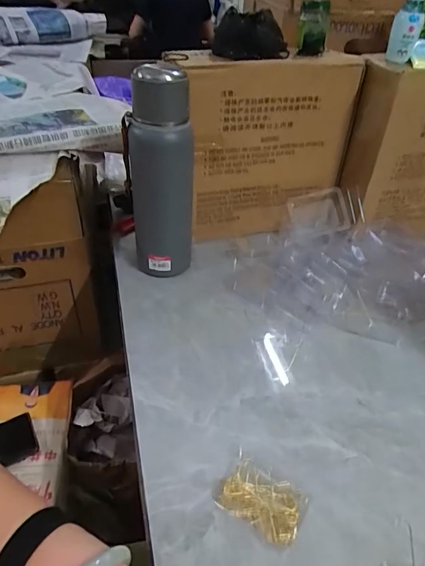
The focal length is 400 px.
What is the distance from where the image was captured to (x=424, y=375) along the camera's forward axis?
0.486m

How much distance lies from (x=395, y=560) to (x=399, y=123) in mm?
547

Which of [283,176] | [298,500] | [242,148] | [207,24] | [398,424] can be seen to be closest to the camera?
[298,500]

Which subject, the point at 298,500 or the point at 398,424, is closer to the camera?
the point at 298,500

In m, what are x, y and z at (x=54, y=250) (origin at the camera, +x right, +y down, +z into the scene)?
(-0.276, -0.056, 0.698)

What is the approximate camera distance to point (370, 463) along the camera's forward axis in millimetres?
392

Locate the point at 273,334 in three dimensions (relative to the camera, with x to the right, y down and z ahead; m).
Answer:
(0.079, 0.066, 0.524)

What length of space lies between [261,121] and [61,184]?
0.332 meters

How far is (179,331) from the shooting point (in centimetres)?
52.7

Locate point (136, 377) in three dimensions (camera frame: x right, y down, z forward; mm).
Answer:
(-85, 107, 454)

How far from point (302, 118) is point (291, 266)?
228 mm

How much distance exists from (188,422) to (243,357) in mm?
110

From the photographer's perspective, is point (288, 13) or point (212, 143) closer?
point (212, 143)

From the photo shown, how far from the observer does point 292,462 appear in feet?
1.265

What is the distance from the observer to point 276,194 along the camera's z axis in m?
0.668

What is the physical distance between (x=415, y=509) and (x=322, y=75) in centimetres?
54.8

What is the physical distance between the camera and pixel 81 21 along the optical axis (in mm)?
1415

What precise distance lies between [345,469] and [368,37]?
2.577 ft

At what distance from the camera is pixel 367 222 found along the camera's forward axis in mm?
699

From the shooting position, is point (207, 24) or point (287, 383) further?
point (207, 24)

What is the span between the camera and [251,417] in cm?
42.6

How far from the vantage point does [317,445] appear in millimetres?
403

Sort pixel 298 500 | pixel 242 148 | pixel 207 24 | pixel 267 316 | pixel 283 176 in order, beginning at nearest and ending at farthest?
1. pixel 298 500
2. pixel 267 316
3. pixel 242 148
4. pixel 283 176
5. pixel 207 24
